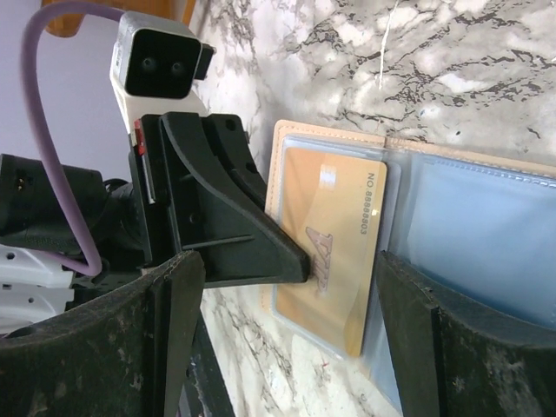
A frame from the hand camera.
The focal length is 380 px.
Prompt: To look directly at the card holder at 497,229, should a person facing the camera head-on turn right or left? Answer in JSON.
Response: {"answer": "left"}

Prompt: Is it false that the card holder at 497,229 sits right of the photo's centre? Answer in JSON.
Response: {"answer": "no"}

